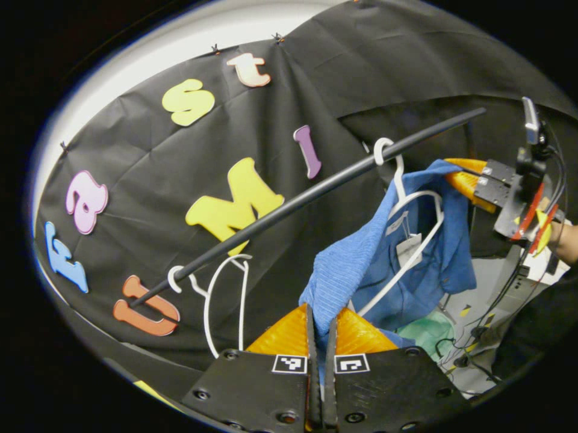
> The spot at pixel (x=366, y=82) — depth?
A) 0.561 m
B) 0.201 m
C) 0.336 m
A
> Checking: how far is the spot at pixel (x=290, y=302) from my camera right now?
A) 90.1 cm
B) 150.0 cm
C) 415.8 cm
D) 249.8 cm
A
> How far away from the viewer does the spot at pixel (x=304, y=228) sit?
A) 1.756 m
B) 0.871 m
B
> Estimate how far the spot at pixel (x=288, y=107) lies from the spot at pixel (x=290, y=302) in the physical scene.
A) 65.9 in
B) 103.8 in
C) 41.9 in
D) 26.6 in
C
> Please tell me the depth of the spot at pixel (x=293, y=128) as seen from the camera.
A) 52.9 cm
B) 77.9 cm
B
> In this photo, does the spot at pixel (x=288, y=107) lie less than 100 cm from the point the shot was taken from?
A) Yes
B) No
A
